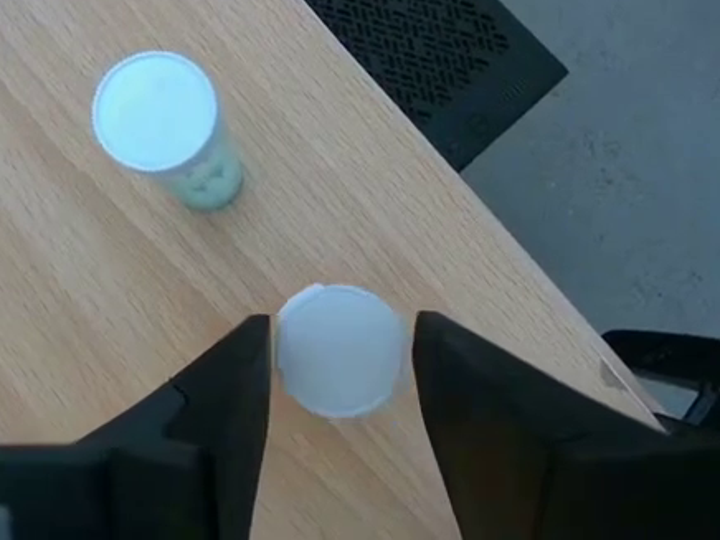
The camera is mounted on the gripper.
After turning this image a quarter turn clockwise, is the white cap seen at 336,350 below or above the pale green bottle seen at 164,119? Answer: below
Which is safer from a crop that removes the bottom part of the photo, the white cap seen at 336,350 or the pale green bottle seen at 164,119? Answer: the pale green bottle
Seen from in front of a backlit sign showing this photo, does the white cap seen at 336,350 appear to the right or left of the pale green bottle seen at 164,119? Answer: right
